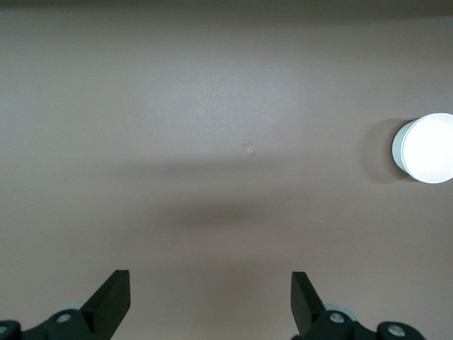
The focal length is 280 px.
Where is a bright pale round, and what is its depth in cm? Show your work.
Position in the image: (424, 149)
Edges: (422, 117), (422, 181)
Size in the image = 181 - 117 = 64 px
True size ≈ 11.6 cm
Distance from the camera = focal length · true size / size in the image = 280 · 11.6 / 64 = 50.8 cm
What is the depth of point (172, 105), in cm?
49.0
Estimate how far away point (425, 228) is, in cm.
54.4
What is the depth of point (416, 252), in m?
0.55
